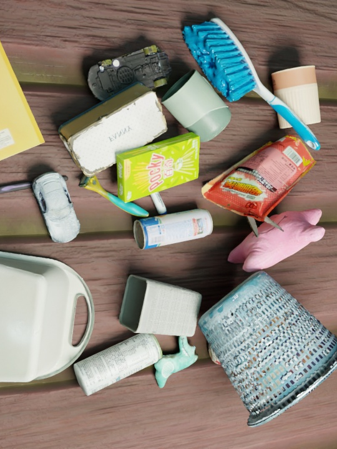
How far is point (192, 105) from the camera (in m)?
0.980
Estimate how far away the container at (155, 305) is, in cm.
100.1
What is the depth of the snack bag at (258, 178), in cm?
104.0
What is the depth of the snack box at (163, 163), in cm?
98.0
